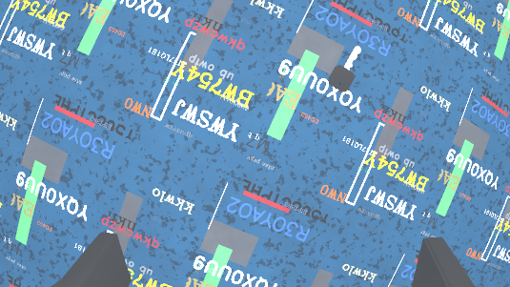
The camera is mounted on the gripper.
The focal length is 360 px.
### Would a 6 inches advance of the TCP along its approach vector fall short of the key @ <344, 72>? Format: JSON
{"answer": true}

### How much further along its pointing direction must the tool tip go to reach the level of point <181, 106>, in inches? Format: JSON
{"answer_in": 10.8}

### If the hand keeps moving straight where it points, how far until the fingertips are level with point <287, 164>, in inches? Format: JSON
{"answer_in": 10.8}

